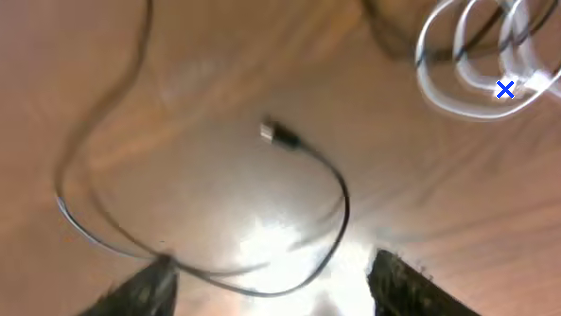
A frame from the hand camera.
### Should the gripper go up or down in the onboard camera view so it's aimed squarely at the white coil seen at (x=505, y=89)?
up

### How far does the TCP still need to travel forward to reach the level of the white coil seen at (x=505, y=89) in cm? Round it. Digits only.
21

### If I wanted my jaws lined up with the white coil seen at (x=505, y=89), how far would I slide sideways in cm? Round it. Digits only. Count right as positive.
22

